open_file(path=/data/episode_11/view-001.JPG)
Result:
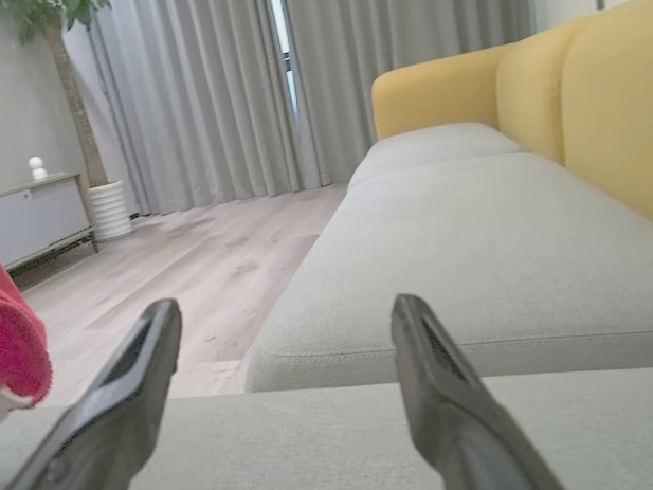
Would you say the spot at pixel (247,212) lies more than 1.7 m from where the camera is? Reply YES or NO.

YES

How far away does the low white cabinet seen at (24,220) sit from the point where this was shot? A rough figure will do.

2.5 m

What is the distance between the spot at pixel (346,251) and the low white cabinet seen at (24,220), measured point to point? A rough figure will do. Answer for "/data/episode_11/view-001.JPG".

2.2 m

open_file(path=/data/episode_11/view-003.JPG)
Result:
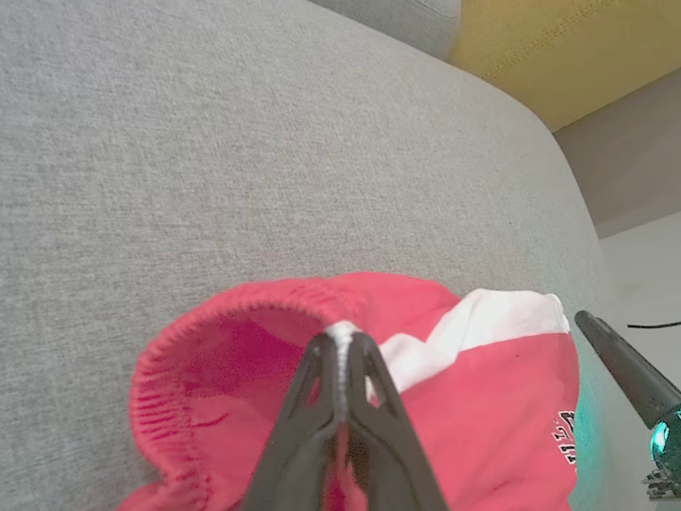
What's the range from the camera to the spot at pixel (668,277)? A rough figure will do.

1.0 m

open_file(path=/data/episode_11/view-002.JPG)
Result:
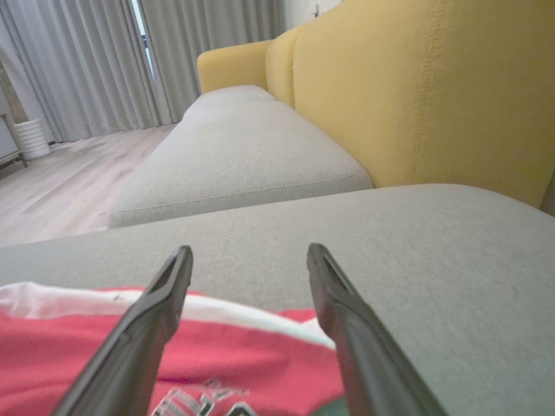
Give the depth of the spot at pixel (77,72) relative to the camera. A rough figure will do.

3.0 m

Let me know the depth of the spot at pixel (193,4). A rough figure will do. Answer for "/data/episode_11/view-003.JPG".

0.3 m

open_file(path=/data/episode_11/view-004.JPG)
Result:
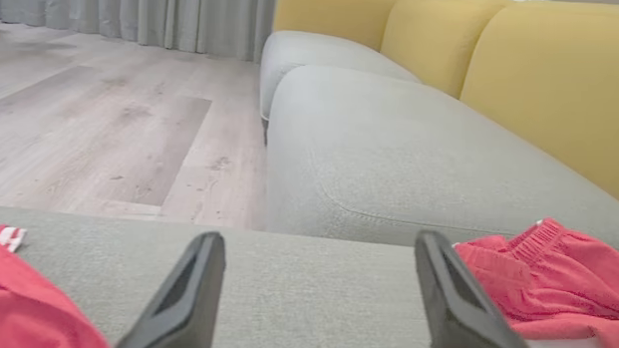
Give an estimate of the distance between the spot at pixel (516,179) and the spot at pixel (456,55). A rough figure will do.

1.1 m

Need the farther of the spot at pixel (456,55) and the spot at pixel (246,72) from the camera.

the spot at pixel (246,72)

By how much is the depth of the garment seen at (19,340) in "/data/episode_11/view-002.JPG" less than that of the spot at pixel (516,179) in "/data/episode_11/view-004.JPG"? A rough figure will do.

0.6 m

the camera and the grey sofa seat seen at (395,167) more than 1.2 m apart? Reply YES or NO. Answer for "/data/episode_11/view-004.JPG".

NO

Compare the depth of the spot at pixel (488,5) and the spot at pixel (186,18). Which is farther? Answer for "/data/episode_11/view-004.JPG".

the spot at pixel (186,18)

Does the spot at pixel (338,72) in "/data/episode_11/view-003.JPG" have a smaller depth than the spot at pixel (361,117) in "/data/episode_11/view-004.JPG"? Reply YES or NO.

YES

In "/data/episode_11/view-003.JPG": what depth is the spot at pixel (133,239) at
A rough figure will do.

0.2 m

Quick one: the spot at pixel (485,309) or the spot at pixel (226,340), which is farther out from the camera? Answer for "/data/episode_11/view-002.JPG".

the spot at pixel (485,309)

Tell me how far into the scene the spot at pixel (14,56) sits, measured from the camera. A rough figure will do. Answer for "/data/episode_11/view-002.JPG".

2.8 m

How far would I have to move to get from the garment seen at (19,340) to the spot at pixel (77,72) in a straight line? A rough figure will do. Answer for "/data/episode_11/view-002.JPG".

3.9 m

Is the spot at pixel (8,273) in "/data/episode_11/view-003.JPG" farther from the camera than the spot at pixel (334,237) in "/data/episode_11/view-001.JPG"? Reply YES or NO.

NO

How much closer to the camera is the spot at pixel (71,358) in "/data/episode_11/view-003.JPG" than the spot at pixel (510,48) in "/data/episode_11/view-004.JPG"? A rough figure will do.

1.2 m

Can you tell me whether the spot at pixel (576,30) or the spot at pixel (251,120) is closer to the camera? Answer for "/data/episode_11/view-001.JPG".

the spot at pixel (576,30)

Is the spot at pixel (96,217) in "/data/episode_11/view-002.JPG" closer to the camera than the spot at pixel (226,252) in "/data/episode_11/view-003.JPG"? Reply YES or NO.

NO

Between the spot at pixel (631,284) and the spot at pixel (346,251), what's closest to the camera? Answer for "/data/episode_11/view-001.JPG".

the spot at pixel (631,284)

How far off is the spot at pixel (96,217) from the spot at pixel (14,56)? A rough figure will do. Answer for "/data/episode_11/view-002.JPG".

3.0 m

